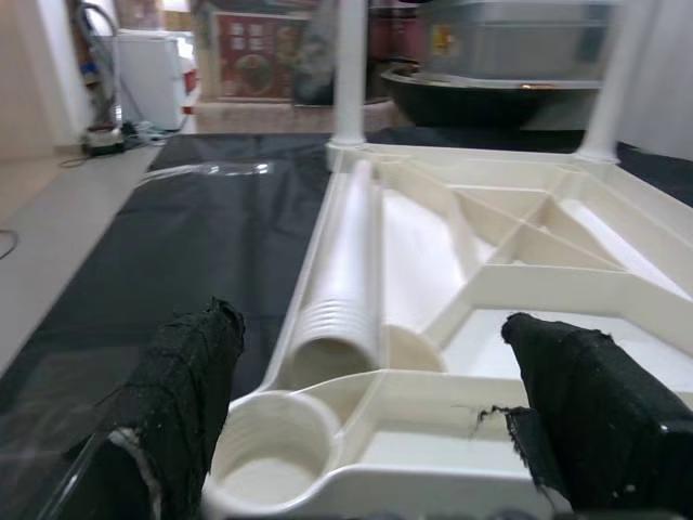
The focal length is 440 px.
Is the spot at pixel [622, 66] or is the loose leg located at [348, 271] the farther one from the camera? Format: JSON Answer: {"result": "spot at pixel [622, 66]"}
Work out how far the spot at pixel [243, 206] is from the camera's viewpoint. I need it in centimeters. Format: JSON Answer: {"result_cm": 47}
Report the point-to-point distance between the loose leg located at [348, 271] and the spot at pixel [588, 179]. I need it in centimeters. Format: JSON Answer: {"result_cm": 38}
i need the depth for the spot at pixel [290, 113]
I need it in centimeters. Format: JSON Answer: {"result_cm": 110}
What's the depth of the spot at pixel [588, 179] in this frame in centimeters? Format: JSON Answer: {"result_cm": 51}
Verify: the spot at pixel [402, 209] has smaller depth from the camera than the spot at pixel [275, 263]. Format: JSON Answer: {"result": false}
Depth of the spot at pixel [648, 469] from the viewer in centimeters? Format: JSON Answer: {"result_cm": 6}
